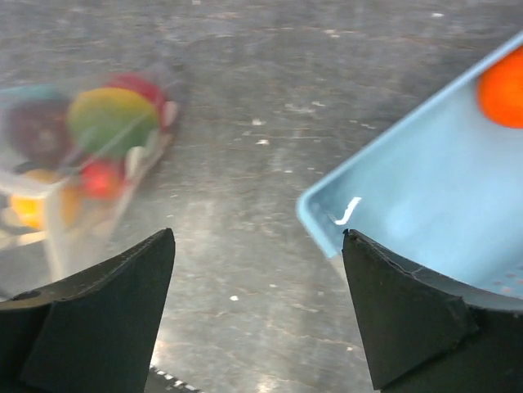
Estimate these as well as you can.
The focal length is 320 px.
Prompt: If a tag for the gripper must sit beside it facing the orange fruit at pixel <500, 88>, should it go on the gripper's left or right side?
Response: Right

Prompt: Which border of the frame, left or right, lies nearest the light-blue basket at pixel <440, 179>?
Response: Right

